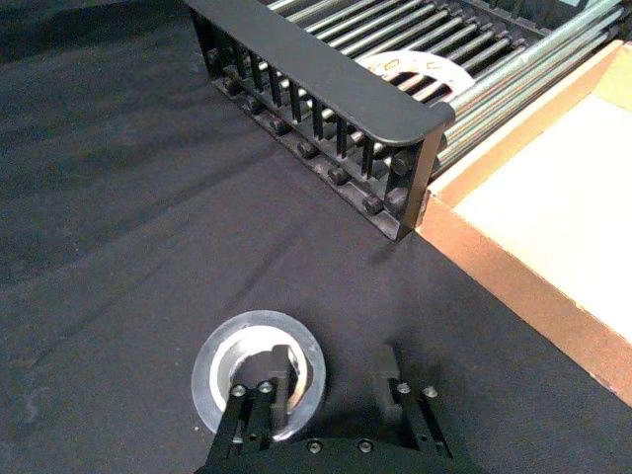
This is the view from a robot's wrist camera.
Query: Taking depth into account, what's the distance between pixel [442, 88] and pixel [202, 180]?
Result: The distance is about 0.190 m.
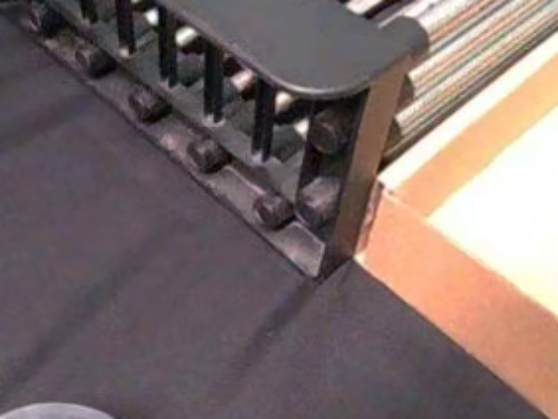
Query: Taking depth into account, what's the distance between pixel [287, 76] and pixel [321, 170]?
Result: The distance is about 0.052 m.
